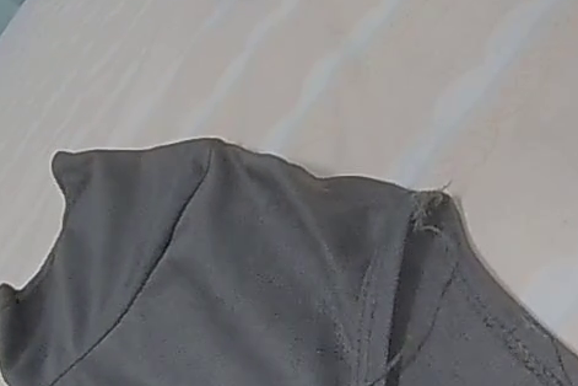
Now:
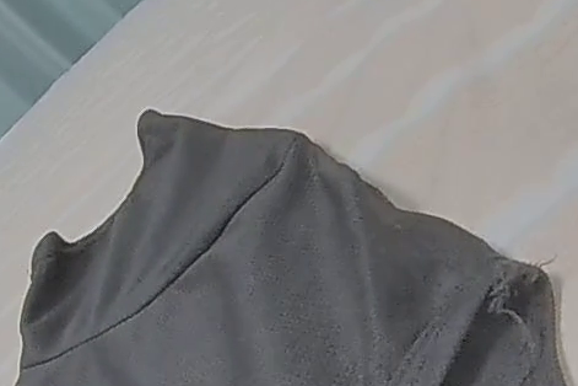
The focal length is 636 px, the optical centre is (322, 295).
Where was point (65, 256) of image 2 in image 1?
[20, 301]
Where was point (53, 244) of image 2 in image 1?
[6, 294]
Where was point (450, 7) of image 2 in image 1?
[309, 3]
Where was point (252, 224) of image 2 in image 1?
[198, 222]
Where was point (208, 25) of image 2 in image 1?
[75, 61]
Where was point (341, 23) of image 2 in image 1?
[213, 35]
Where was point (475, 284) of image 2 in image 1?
[399, 215]
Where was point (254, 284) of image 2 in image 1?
[219, 268]
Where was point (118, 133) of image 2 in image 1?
[24, 181]
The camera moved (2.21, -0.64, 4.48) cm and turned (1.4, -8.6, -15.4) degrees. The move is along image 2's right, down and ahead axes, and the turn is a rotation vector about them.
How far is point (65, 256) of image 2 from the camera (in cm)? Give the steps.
Match in image 1: (20, 301)
Lens distortion: too large to triangulate
Depth by eye ≈ 34.1 cm
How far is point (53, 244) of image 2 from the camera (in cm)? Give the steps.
Match in image 1: (6, 294)
Lens distortion: too large to triangulate
Depth by eye ≈ 34.1 cm
